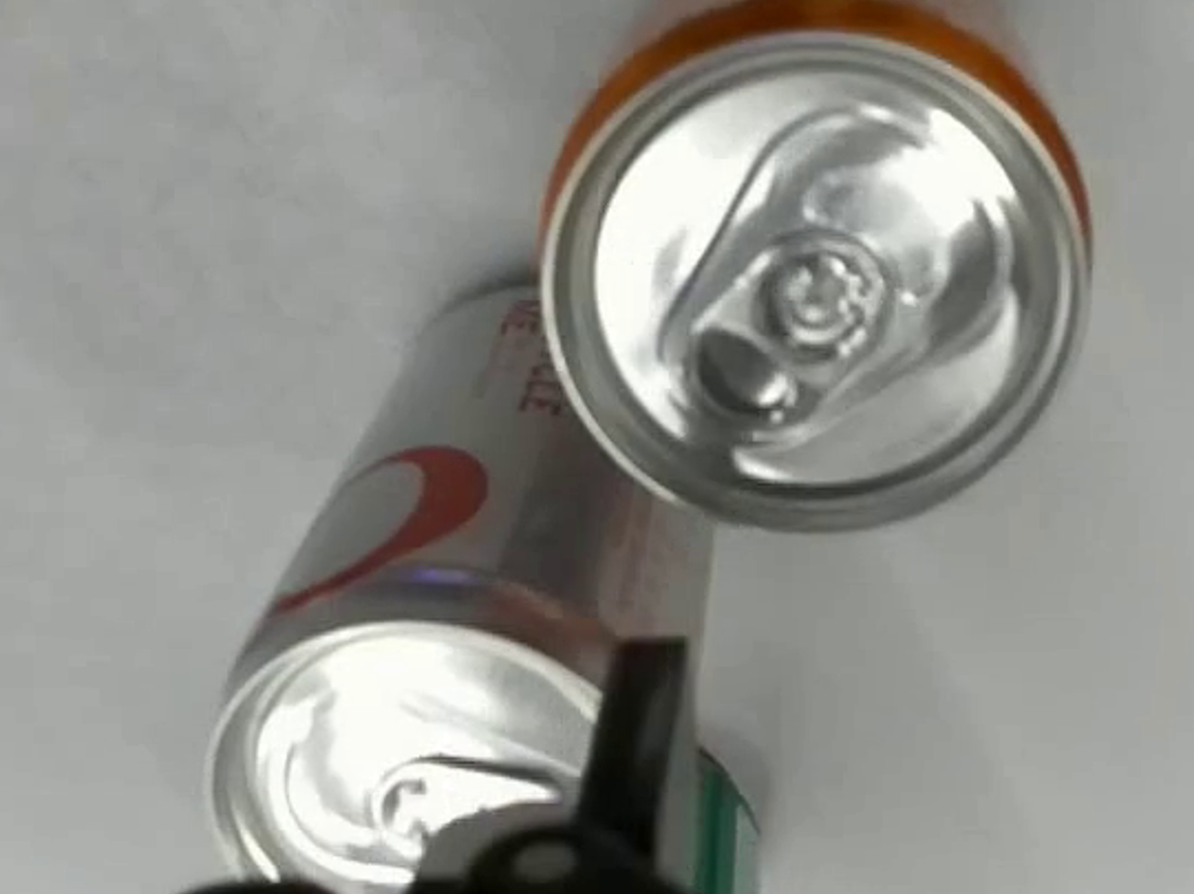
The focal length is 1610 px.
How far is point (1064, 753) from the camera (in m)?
0.32
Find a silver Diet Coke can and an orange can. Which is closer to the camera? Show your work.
Silver Diet Coke can: pixel (491, 559), depth ≈ 18.4 cm
Orange can: pixel (815, 190), depth ≈ 15.8 cm
Comparison: 15.8 < 18.4
Answer: orange can
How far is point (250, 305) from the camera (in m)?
0.27
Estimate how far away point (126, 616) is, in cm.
29.9
